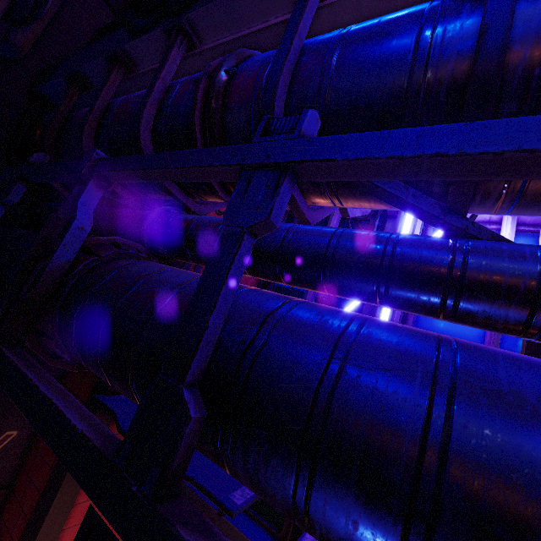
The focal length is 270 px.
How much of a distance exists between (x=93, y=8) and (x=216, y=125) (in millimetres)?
8048

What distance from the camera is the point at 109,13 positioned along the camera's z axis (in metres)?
7.55

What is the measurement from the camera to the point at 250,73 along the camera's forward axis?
2777 mm

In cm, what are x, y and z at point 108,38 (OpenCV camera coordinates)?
(-285, -408, 476)

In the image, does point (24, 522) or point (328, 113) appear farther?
point (24, 522)

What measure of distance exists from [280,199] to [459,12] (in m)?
1.81

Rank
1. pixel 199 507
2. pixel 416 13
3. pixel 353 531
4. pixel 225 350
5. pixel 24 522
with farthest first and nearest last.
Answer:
pixel 199 507 > pixel 24 522 > pixel 416 13 > pixel 225 350 > pixel 353 531

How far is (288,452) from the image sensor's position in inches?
53.9

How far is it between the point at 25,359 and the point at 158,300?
4.54 ft

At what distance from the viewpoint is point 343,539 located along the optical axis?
125cm

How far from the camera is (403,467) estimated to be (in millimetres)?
1130

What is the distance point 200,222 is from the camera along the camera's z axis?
3510 mm

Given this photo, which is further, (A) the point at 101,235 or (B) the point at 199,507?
(B) the point at 199,507

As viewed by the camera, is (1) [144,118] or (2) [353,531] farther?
(1) [144,118]

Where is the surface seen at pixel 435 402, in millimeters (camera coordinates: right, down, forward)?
(737, 590, 1207)

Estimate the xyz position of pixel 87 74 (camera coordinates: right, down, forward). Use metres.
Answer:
(-3.41, -3.65, 5.04)

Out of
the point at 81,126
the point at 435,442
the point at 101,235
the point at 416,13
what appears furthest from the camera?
the point at 101,235

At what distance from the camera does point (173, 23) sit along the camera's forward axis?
354cm

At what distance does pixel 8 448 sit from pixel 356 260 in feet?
30.6

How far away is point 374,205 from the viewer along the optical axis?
281 centimetres

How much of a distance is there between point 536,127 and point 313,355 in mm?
1460

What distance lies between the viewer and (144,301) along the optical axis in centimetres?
231

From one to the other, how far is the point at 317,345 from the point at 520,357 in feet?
3.42
